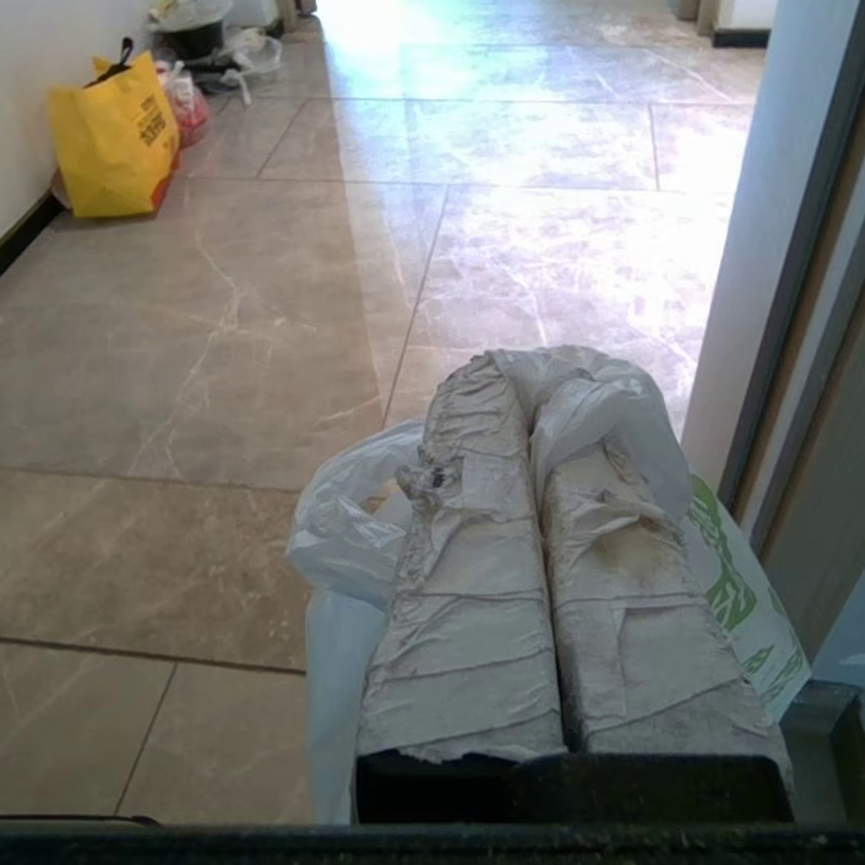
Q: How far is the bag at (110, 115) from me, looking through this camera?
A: approximately 1426 millimetres
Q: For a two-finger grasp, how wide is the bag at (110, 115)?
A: approximately 240 millimetres
